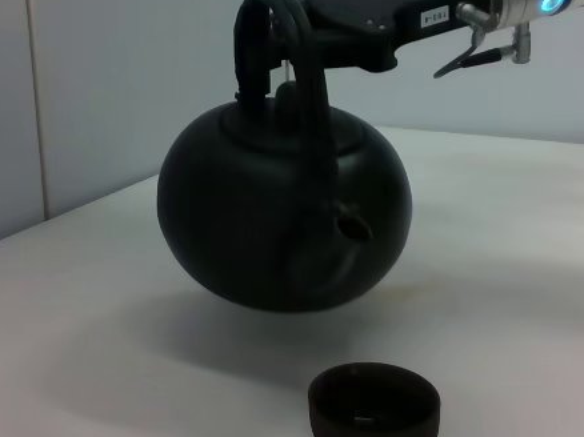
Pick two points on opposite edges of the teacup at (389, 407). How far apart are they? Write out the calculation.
Real size ≈ 5.0 cm
Endpoints: (308, 407), (439, 407)
Size in the image = 439 - 308 = 131 px
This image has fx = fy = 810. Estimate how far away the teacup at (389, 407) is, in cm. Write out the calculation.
Distance from the camera = focal length * real size / size in the image = 810 * 5.0 / 131 = 30.9 cm
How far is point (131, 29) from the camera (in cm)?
70.3
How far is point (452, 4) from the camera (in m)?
0.439
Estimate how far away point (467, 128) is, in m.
0.877
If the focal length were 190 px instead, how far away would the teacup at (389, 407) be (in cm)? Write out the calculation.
Distance from the camera = focal length * real size / size in the image = 190 * 5.0 / 131 = 7.3 cm
